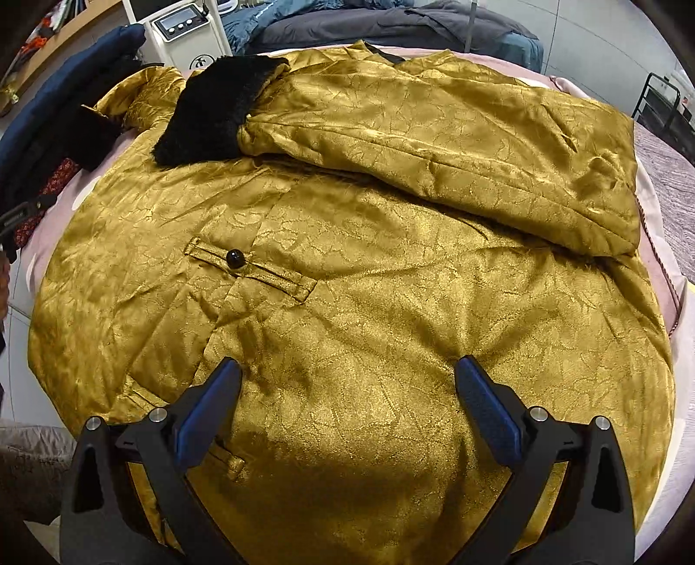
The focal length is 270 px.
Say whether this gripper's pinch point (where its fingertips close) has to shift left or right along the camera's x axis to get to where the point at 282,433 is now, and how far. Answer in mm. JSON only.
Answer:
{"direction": "left", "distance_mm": 28}

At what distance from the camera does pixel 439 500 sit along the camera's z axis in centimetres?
8.3

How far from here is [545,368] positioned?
0.10 metres

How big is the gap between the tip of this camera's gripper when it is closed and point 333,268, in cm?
4.5

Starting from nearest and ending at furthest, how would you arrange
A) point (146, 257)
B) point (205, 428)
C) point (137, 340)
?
point (205, 428) → point (137, 340) → point (146, 257)

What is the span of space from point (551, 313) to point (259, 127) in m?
0.23

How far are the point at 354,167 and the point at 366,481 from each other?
167 mm

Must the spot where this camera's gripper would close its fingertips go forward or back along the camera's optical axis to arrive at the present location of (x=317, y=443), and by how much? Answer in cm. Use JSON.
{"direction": "back", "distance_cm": 3.0}

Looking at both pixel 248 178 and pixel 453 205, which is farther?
pixel 248 178

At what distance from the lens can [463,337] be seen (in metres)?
0.12

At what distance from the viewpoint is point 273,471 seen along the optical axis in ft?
0.30

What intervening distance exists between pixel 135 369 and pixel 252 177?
148 millimetres

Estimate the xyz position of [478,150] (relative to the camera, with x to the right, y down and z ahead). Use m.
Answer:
(0.086, -0.086, 0.141)

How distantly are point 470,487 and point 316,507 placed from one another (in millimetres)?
69

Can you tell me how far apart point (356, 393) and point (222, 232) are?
4.70 inches

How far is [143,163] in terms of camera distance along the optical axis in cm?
18.5

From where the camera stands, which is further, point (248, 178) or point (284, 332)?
point (248, 178)

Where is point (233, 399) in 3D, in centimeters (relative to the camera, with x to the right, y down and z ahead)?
(-4.8, 4.9, 9.9)

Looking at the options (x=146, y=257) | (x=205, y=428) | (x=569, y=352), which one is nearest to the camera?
(x=205, y=428)

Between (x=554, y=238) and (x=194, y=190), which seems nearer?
(x=554, y=238)

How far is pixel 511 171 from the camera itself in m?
0.13

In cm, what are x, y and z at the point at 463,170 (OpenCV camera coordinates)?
(6.9, -6.6, 13.7)

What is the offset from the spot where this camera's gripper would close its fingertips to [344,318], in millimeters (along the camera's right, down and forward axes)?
(-2, -20, -7)

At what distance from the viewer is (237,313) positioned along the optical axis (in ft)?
0.42

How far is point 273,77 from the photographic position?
186mm

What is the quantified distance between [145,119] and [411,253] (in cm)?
36.6

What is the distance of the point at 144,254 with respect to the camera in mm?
149
